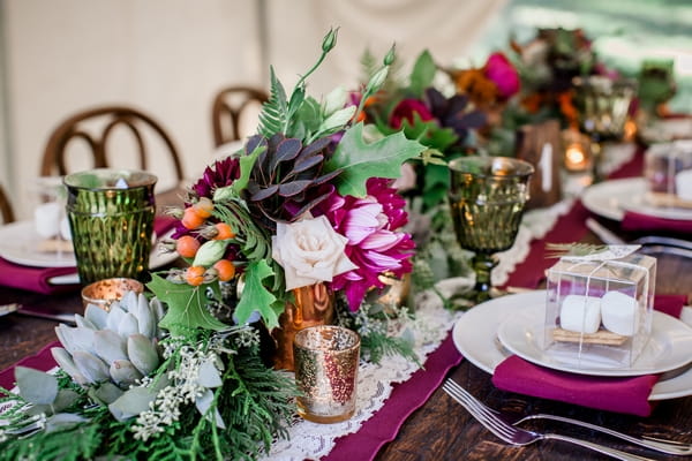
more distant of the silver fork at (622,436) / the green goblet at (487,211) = The green goblet.
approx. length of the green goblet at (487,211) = 0.153 m.
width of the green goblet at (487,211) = 0.075 m.
